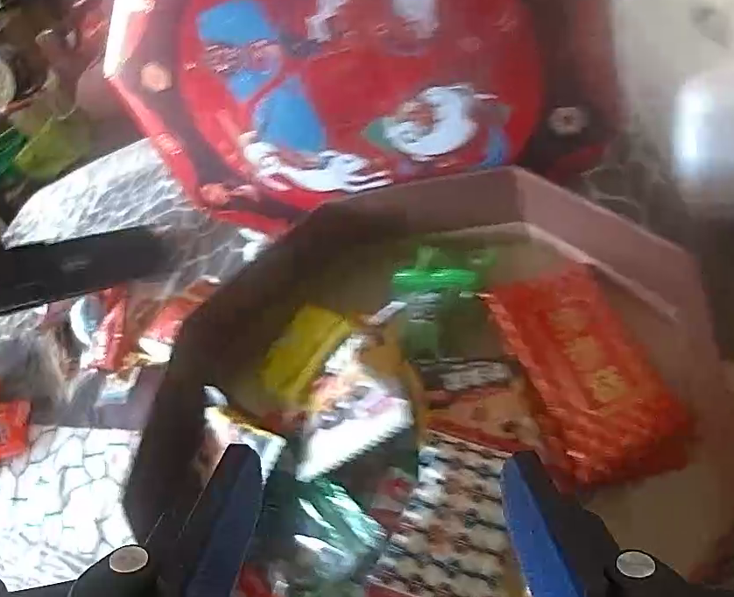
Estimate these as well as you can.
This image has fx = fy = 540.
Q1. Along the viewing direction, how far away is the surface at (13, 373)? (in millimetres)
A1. approx. 448 millimetres

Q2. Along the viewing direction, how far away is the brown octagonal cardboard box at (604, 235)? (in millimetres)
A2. approx. 234 millimetres

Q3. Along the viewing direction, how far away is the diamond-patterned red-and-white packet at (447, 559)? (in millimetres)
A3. approx. 170 millimetres

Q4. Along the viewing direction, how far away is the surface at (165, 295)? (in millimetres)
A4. approx. 418 millimetres

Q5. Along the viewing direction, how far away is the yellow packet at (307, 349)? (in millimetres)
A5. approx. 278 millimetres

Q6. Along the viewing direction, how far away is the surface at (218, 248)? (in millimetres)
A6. approx. 431 millimetres

